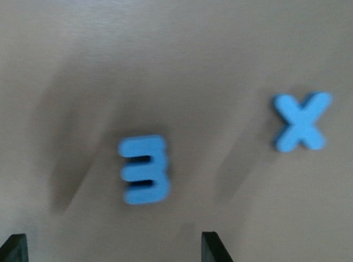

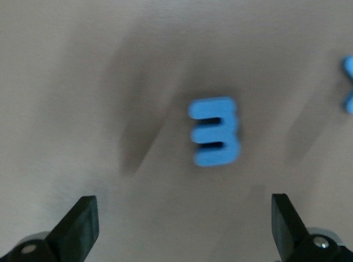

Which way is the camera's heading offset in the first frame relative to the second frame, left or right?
right
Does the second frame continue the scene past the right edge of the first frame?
no
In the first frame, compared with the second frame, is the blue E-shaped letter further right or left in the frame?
left
